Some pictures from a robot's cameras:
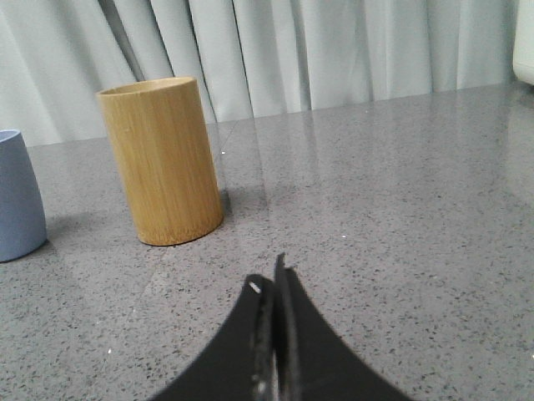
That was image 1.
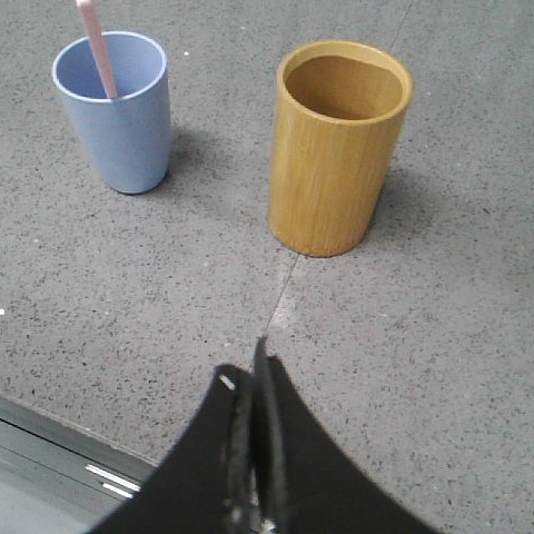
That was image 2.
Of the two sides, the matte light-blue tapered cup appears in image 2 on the left.
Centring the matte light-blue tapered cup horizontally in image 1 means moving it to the right.
